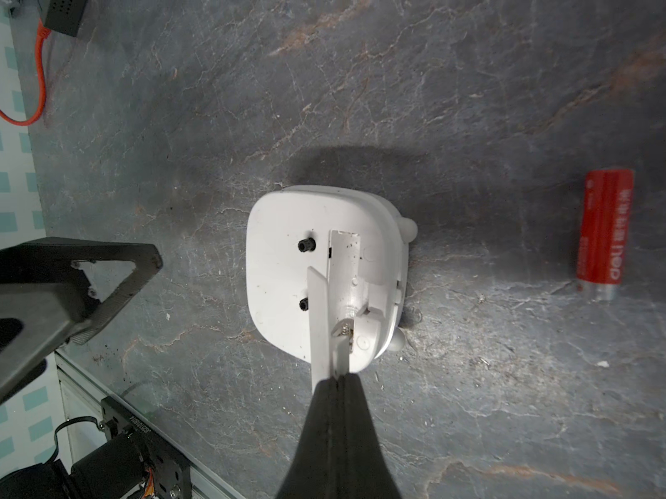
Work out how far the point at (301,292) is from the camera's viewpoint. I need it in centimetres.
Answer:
15.1
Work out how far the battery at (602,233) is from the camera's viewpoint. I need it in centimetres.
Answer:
10.6
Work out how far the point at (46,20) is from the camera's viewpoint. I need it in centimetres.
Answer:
28.5
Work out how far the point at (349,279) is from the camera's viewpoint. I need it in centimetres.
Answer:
13.8
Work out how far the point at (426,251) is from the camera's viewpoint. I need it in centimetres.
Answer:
15.3
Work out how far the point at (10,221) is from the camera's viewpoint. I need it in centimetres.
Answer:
45.6
